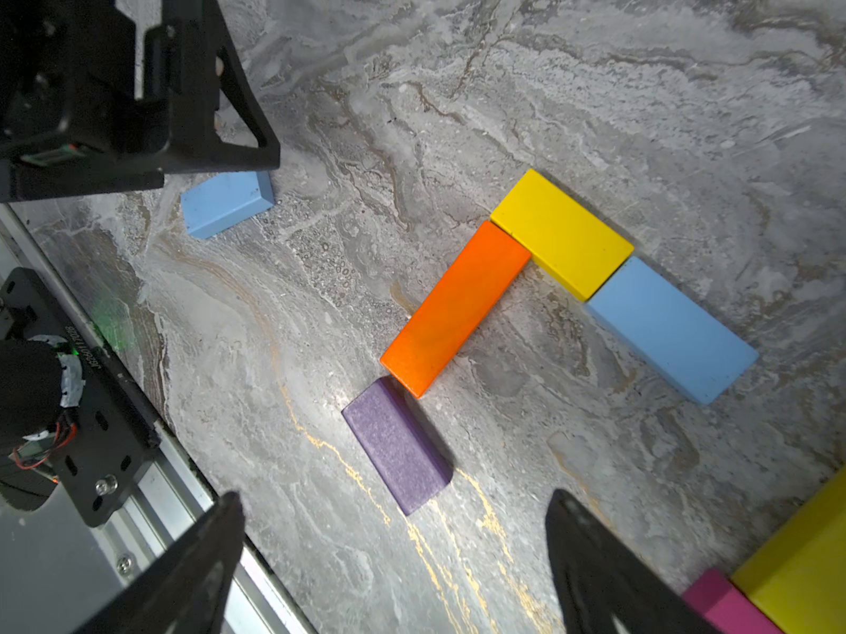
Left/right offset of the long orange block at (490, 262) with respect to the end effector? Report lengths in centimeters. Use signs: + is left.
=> -4.5
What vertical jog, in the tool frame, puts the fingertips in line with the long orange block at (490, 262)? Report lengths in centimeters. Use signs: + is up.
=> 2.7
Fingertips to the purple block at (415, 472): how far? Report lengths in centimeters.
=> 9.0
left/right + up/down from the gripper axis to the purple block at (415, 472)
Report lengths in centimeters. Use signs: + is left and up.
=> [-0.8, -6.2]
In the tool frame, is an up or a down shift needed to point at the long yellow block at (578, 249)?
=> up
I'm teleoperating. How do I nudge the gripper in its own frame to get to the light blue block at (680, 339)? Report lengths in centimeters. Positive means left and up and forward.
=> [-12.1, 0.9, 7.0]
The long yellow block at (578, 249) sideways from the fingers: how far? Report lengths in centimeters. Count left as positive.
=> -8.4
